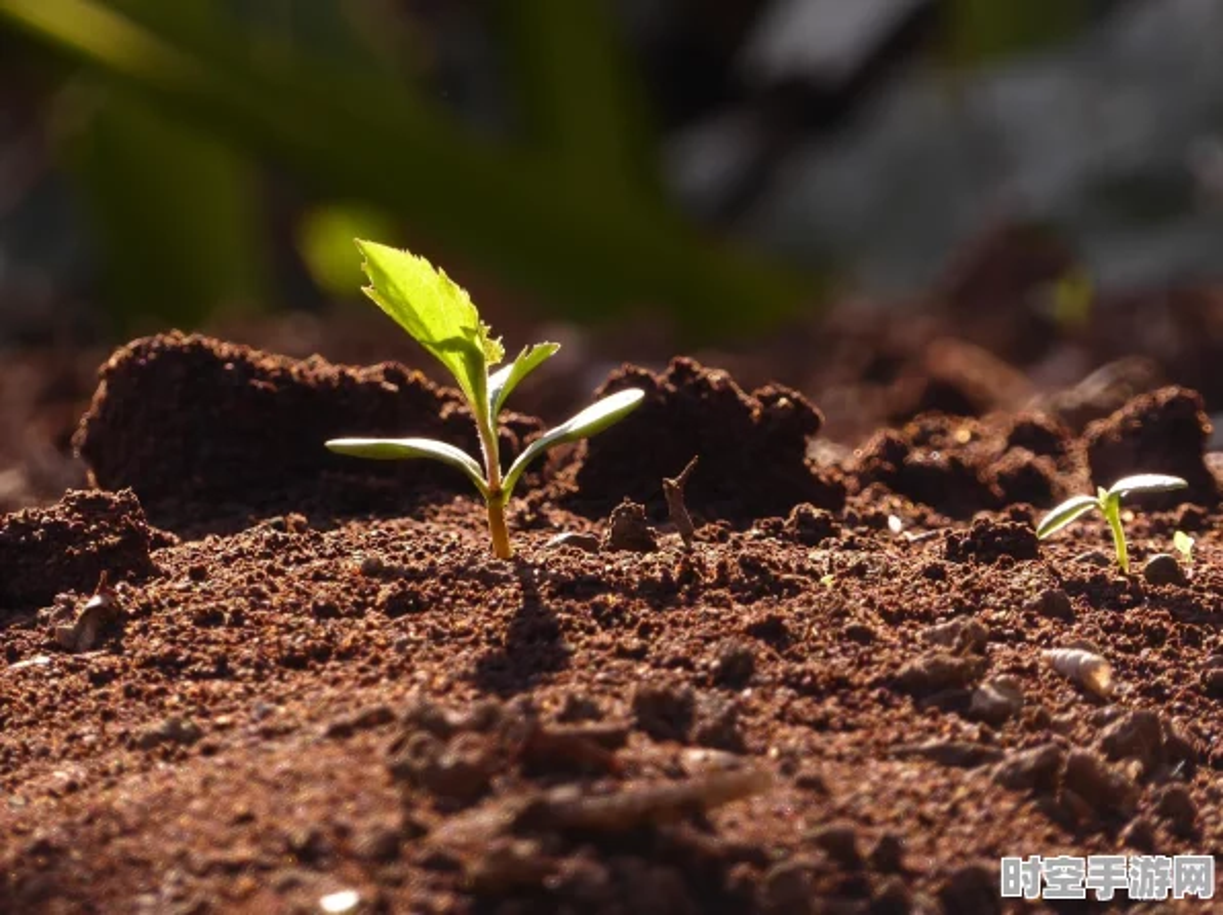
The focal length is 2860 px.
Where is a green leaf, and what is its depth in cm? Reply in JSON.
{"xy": [434, 316], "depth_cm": 36.5}
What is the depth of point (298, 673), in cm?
34.6
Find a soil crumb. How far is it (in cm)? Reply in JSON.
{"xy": [259, 423], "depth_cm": 42.0}
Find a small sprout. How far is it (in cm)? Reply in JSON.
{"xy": [470, 372], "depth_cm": 36.5}
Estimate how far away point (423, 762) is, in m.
0.314
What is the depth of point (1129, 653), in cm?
35.8
